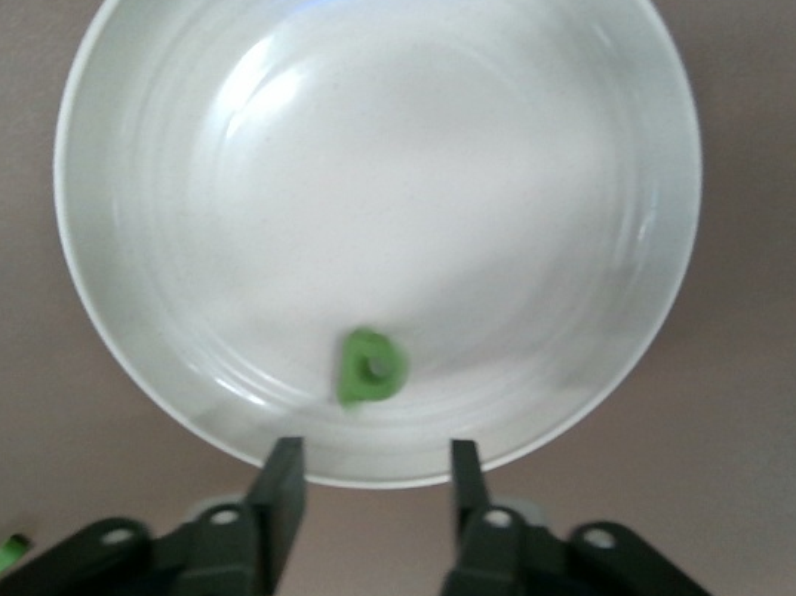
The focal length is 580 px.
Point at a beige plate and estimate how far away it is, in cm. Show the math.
Position in the image: (163, 42)
Edge pixels: (55, 197), (700, 197)
Apparent size = 700 − 55 = 645 px
True size ≈ 19.6 cm
Depth = focal length × true size ÷ apparent size = 580 × 19.6 ÷ 645 = 17.6 cm
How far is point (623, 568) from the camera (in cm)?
9.9
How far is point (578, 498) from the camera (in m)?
0.25
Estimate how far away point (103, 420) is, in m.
0.23
